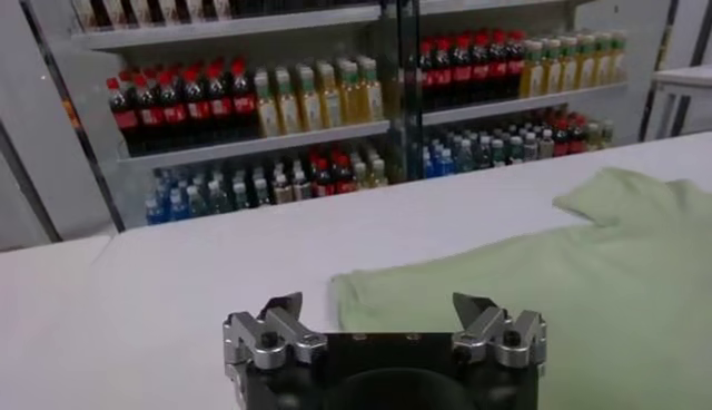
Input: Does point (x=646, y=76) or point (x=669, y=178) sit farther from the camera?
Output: point (x=646, y=76)
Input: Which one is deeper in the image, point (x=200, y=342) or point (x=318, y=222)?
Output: point (x=318, y=222)
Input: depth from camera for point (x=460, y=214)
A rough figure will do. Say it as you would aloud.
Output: twenty inches
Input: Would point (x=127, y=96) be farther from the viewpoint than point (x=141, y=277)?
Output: yes
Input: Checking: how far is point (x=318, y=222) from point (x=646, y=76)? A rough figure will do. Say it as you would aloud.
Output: fifty-nine inches
